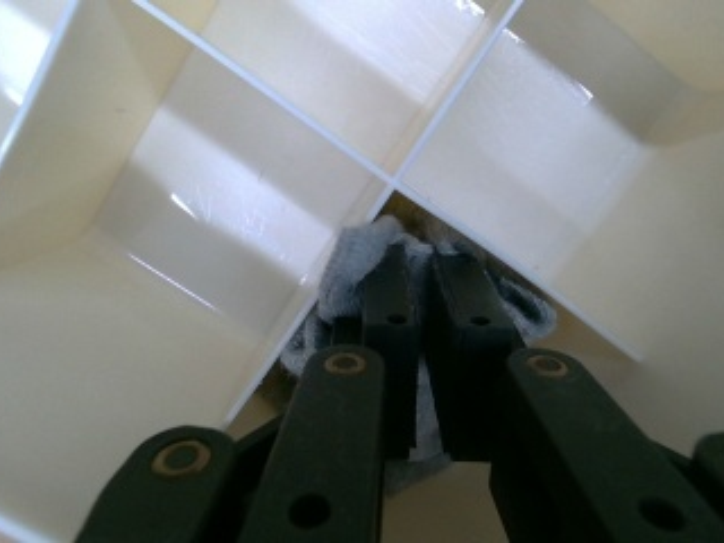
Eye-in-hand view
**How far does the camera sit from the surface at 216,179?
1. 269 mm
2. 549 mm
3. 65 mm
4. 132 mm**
4. 132 mm

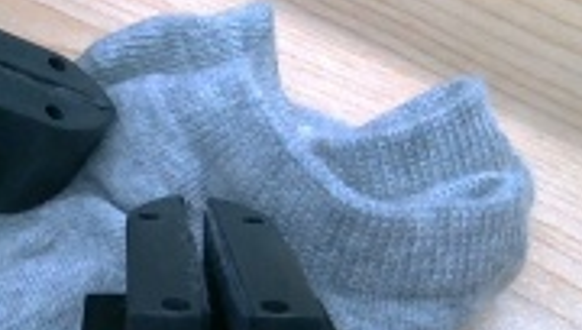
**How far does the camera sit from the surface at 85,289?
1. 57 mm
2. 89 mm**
2. 89 mm

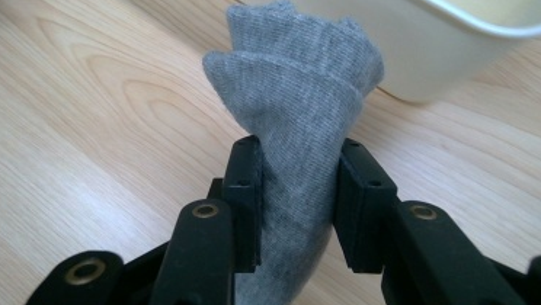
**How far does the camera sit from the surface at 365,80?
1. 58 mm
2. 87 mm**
2. 87 mm

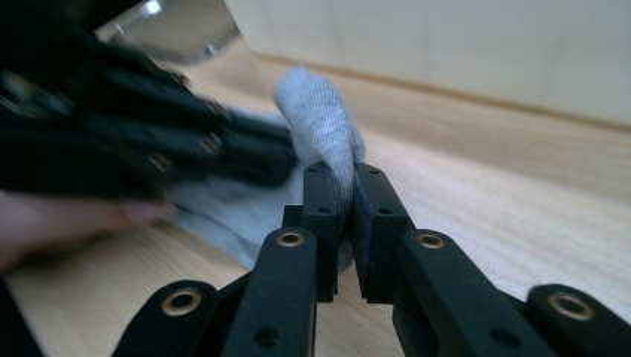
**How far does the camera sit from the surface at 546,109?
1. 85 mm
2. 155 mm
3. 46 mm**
2. 155 mm

